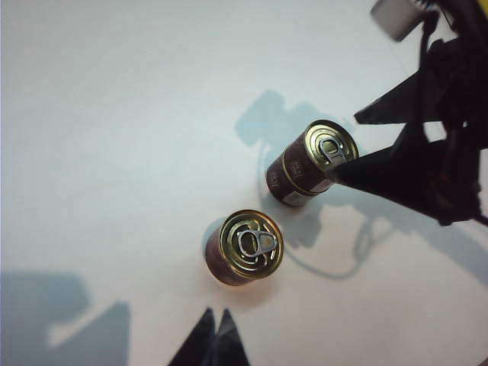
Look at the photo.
Query: How far is the gold lid at (331, 146) located from the can at (245, 249) in mm? A rough figure will do. Write numbers in words.
Result: one hundred seven millimetres
Query: depth of the can at (245, 249)
(in mm) A rough figure will do. Write numbers in words.
Result: two hundred fifty-six millimetres
Query: Could you tell me whether the can at (245, 249) would fit into a gap 40 millimetres wide? Answer yes or no.
Result: no
Query: Depth of the gold lid at (331, 146) from the viewer in mm? A rough figure will do. Write numbers in words.
Result: two hundred seventy-nine millimetres
